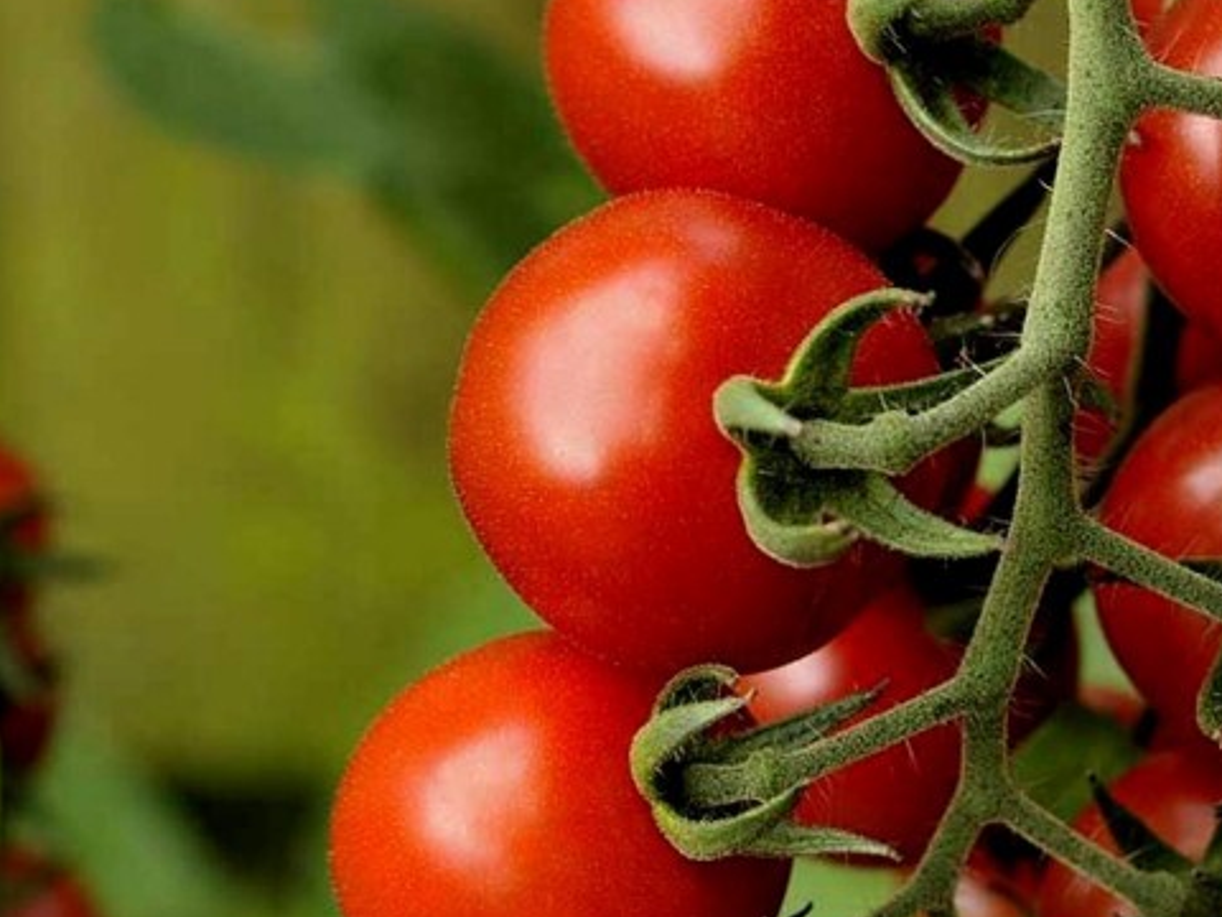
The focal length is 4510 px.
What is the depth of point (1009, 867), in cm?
36.9
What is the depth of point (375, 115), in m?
0.574
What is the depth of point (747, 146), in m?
0.336
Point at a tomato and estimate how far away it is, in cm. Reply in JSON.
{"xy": [650, 439], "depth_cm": 32.3}
